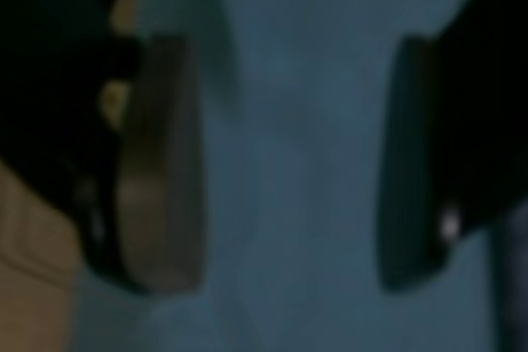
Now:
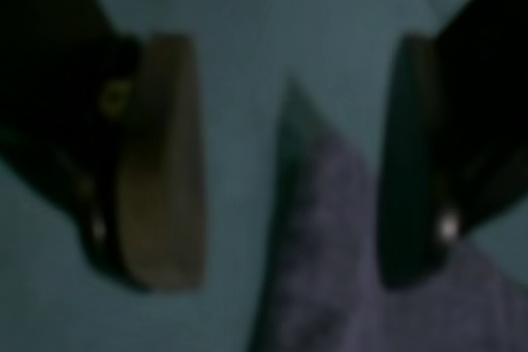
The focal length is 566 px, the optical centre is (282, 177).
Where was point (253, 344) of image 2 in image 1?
[480, 240]
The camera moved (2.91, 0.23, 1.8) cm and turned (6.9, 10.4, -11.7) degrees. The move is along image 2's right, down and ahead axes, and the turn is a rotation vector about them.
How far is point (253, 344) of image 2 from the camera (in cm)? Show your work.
Same point in image 1: (480, 240)
Lens distortion: small
With the camera's turn undone = (480, 240) rotated by (-6.9, -10.4, 11.7) degrees = (351, 334)
Parallax in x = 351 - 253 = 98 px
Pixels from centre = 351 - 282 = 69 px
Depth = (focal length * move right - pixels from centre * move ahead) / parallax = (566 * 2.91 - 69 * 1.8) / 98 = (1647.06 - 124.2) / 98 = 1522.86 / 98 = 15.5 cm
